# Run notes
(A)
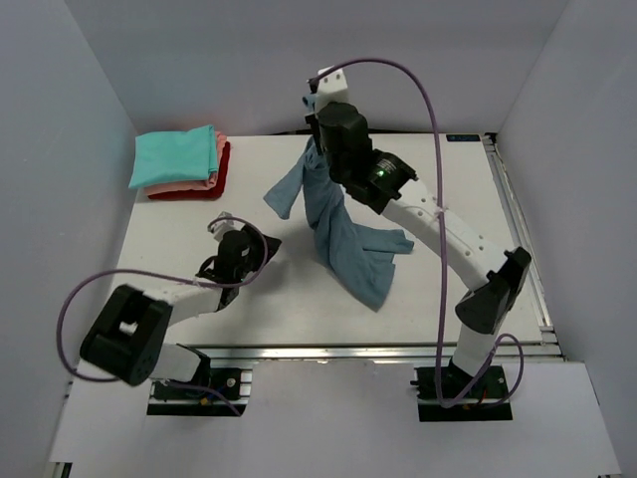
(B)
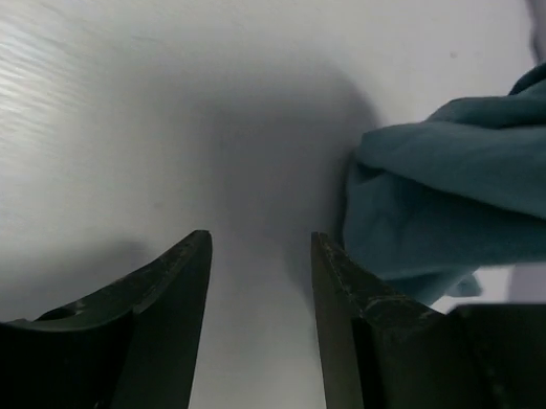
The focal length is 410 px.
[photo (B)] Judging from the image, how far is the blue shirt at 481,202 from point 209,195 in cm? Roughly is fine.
Around 13 centimetres
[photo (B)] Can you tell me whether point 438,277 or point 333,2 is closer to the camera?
Point 438,277
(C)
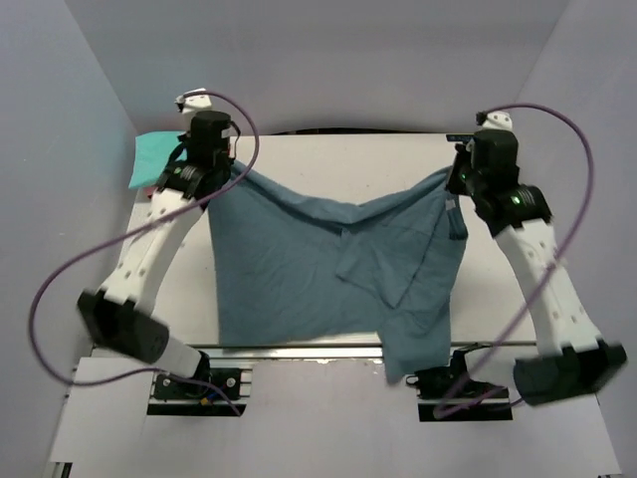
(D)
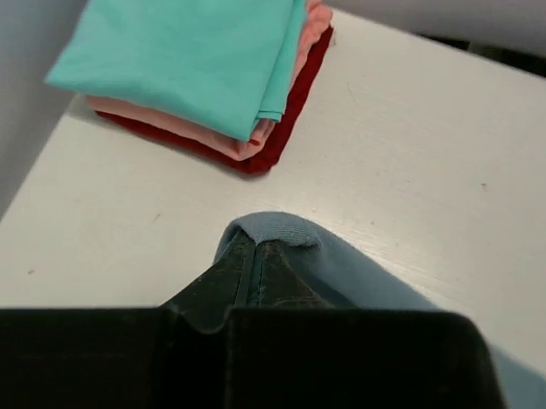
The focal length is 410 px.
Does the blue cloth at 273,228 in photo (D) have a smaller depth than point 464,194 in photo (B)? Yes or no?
Yes
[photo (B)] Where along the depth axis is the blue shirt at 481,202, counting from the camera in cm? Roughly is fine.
Around 18 centimetres
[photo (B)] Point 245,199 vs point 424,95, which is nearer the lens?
Point 245,199
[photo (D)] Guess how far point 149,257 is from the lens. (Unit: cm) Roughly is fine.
Around 46 centimetres
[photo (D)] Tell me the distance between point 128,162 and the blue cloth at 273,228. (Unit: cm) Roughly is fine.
Around 39 centimetres
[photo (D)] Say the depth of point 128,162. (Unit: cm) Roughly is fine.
Around 49 centimetres
